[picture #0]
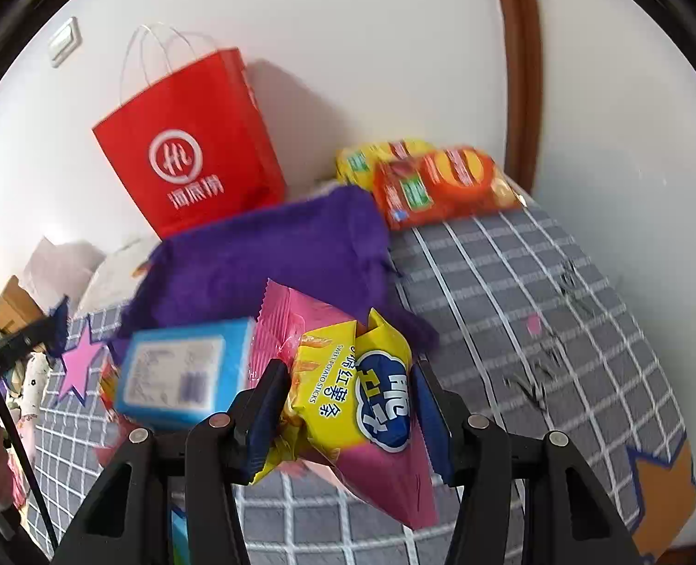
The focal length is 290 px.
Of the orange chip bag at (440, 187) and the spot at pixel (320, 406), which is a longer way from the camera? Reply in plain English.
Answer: The orange chip bag at (440, 187) is further.
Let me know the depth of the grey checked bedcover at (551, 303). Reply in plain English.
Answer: About 0.233 m from the camera.
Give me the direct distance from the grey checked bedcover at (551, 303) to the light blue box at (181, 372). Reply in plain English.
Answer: Around 0.346 m.
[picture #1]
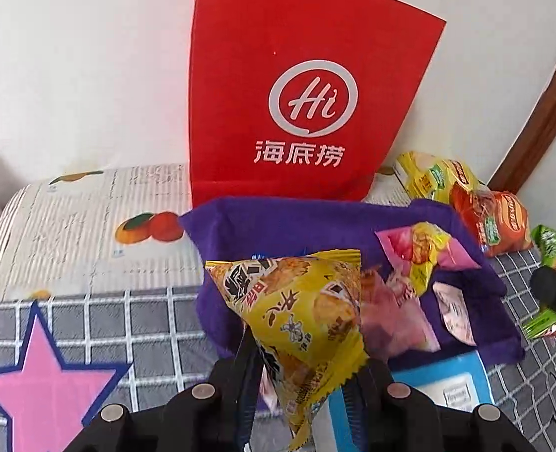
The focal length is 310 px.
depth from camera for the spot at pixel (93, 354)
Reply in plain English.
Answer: It's about 0.217 m away.
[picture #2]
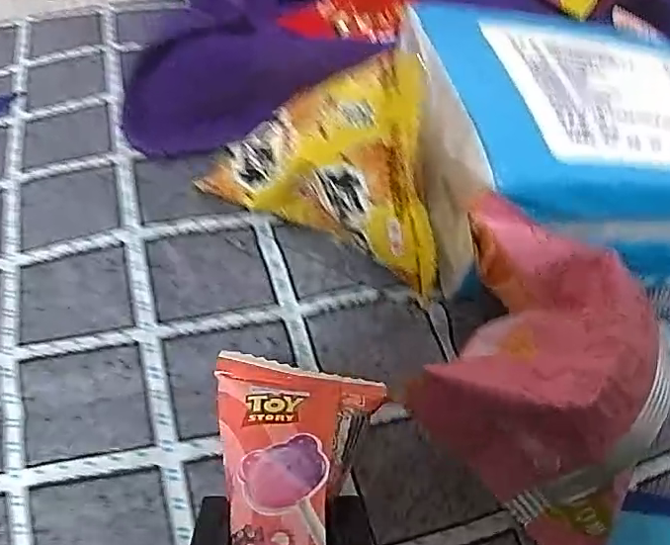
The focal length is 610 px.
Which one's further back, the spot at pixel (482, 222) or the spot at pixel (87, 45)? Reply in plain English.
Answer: Looks like the spot at pixel (87, 45).
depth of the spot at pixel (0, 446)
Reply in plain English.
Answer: The camera is 0.140 m from the spot at pixel (0, 446).
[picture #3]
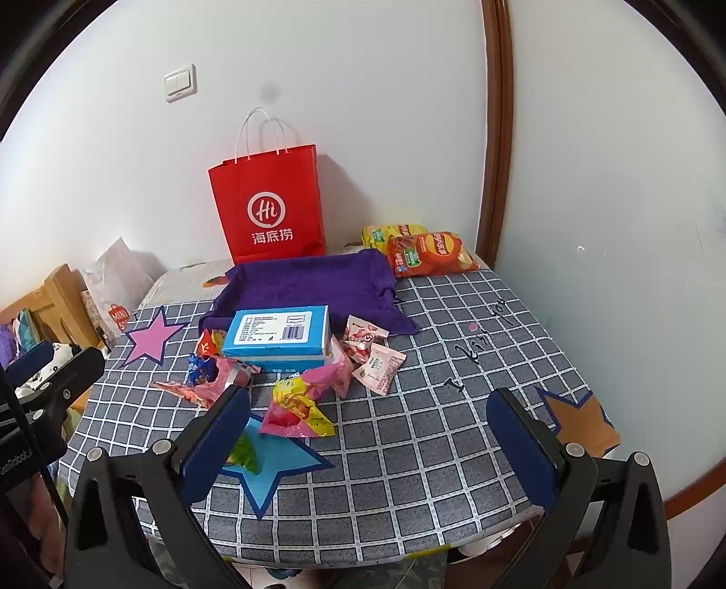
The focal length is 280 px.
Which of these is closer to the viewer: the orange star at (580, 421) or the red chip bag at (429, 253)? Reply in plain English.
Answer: The orange star.
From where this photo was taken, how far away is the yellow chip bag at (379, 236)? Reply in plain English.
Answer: The camera is 0.644 m from the yellow chip bag at (379, 236).
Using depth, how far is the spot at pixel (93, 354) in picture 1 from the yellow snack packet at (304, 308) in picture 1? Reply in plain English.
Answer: About 0.234 m, straight-line.
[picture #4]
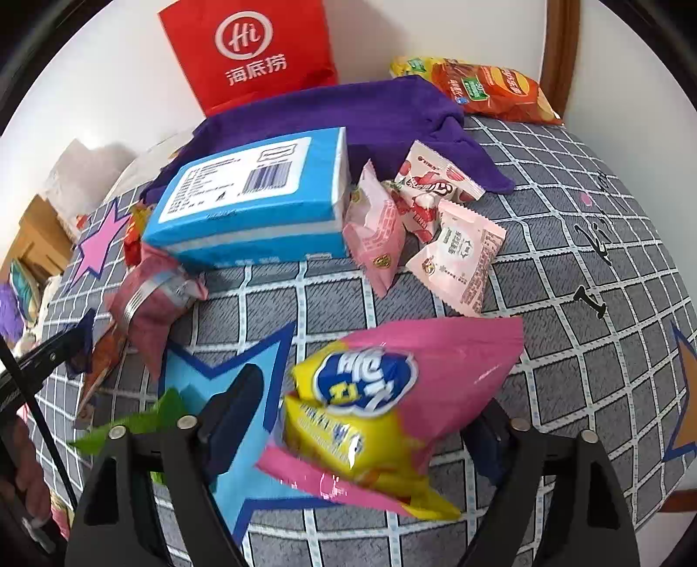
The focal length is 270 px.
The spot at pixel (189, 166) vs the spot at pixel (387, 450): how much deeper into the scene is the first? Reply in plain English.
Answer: Around 0.109 m, I think.
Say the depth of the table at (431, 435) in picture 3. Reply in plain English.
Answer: Maybe 0.307 m.
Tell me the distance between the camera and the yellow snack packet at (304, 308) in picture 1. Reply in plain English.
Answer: The camera is 0.087 m from the yellow snack packet at (304, 308) in picture 1.
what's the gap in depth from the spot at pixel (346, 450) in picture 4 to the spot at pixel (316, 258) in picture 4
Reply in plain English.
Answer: Roughly 0.108 m farther from the camera.
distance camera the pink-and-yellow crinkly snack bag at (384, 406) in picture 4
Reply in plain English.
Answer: 0.073 m.
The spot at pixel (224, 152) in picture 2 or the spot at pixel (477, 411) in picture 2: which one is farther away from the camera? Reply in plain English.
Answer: The spot at pixel (224, 152) in picture 2 is the farther one.
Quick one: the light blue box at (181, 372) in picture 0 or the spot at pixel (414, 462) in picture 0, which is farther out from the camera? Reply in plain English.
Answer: The light blue box at (181, 372) in picture 0 lies farther out.
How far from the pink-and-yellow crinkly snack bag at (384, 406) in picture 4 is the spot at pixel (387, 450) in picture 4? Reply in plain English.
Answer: Just about 0.015 m.
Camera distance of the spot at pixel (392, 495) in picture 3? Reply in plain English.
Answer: It's 0.253 m away.
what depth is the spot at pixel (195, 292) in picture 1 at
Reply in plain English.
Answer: 0.280 m.
